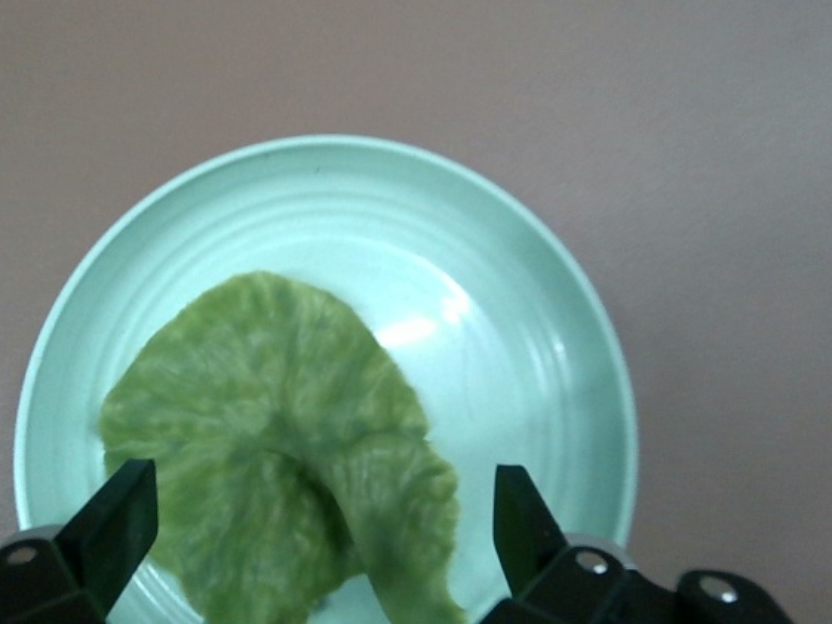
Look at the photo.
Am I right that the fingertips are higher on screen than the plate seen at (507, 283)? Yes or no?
no
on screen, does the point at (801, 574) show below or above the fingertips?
below
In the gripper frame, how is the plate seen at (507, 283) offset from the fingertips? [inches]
right 2.6 / up 2.1 / forward 2.4
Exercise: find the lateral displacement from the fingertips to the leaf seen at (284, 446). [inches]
left 0.6
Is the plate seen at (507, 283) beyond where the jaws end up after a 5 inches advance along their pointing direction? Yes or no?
no
